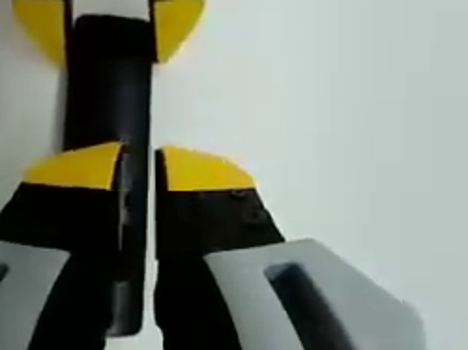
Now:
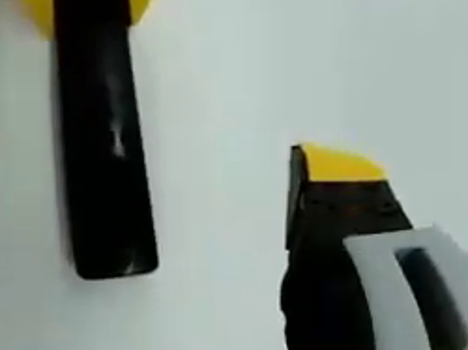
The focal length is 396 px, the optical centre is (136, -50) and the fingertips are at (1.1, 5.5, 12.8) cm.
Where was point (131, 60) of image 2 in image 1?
[151, 102]
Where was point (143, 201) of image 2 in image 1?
[136, 266]
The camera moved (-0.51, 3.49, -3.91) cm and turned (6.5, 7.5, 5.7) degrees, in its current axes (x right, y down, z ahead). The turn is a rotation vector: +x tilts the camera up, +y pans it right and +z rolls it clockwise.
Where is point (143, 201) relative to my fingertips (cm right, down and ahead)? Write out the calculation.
Match in image 1: (136, 266)
Lens distortion: too large to triangulate
Estimated depth ≈ 14.9 cm
Right of the camera ≈ 0.3 cm
Down from the camera ≈ 11.0 cm
Offset = (right, down, depth) - fingertips = (0.3, 11.0, 14.9) - (1.1, 5.5, 12.8) = (-0.8, 5.5, 2.1) cm
Between the fingers? no
